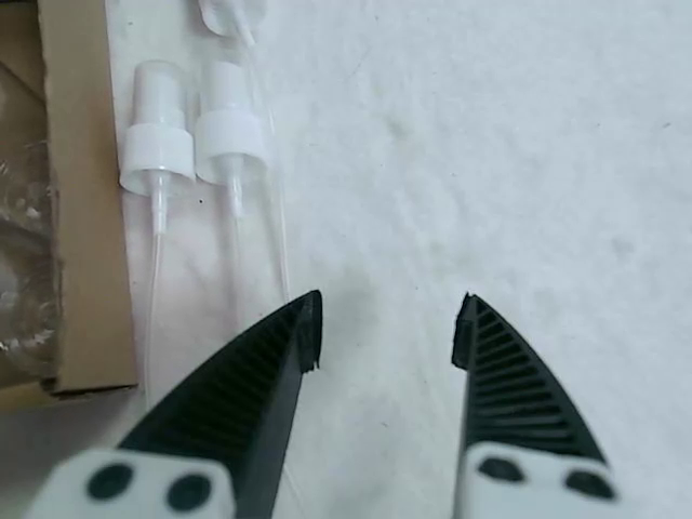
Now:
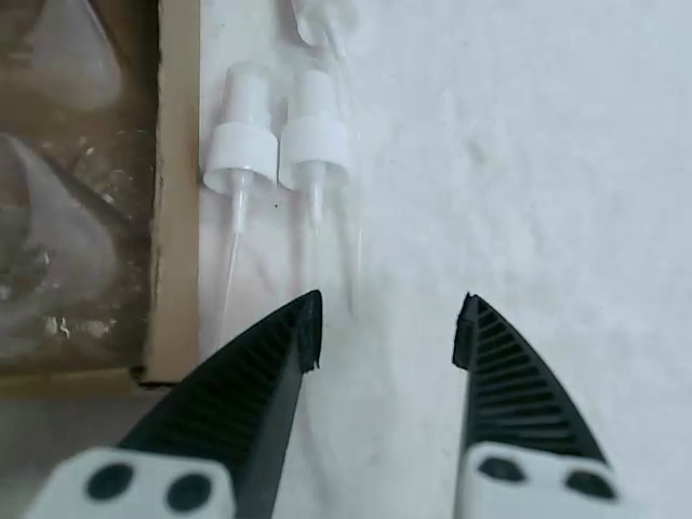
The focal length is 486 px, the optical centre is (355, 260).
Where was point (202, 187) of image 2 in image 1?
[123, 191]
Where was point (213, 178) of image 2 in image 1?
[132, 181]
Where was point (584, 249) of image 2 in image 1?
[506, 214]
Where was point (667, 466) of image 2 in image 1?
[597, 415]
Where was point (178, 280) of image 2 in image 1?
[99, 288]
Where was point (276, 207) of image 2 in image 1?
[200, 202]
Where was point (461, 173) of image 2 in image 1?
[381, 151]
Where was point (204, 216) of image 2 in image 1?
[128, 220]
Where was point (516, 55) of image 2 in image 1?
[428, 26]
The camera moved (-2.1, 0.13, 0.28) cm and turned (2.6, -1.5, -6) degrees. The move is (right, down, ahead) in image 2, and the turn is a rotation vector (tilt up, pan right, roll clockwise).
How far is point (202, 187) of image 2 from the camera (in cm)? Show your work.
Same point in image 1: (123, 191)
Lens distortion: small
With the camera's turn undone = (123, 191) rotated by (-2.6, 1.5, 6) degrees = (147, 191)
Shift in x = 147 − 202 = -55 px
Pixels from centre = 147 − 355 = -208 px
Depth = (focal length × move right − pixels from centre × move ahead) / shift = (486 × (-2.1) − (-208) × 0.28) / (-55) = (-1020.6 − (-58.24)) / (-55) = -962.36 / (-55) = 17.5 cm
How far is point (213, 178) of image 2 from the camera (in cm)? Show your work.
Same point in image 1: (132, 181)
Lens distortion: small
With the camera's turn undone = (132, 181) rotated by (-2.6, 1.5, 6) degrees = (157, 182)
Shift in x = 157 − 213 = -56 px
Pixels from centre = 157 − 355 = -198 px
Depth = (focal length × move right − pixels from centre × move ahead) / shift = (486 × (-2.1) − (-198) × 0.28) / (-56) = (-1020.6 − (-55.44)) / (-56) = -965.16 / (-56) = 17.2 cm
